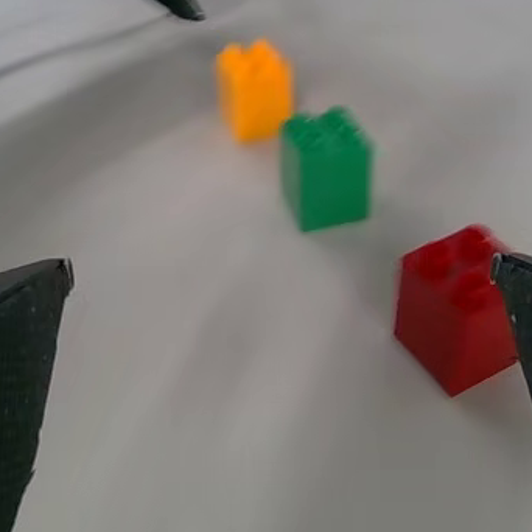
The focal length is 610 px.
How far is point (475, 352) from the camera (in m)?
0.183
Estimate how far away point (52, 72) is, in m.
0.403
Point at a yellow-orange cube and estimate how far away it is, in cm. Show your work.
Position in the image: (254, 77)
Edge pixels: (251, 46), (260, 139)
Span in pixels = sqrt((260 - 251)**2 + (139 - 46)**2) = 93 px
Real span ~ 4.7 cm
Distance from the camera = focal length * real span / span in pixels = 610 * 4.7 / 93 = 30.8 cm
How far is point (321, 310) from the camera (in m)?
0.225
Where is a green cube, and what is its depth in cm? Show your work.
Position in the image: (325, 154)
Edge pixels: (318, 117), (336, 224)
Span in pixels = sqrt((336 - 318)**2 + (224 - 117)**2) = 109 px
Real span ~ 4.6 cm
Distance from the camera = focal length * real span / span in pixels = 610 * 4.6 / 109 = 25.7 cm
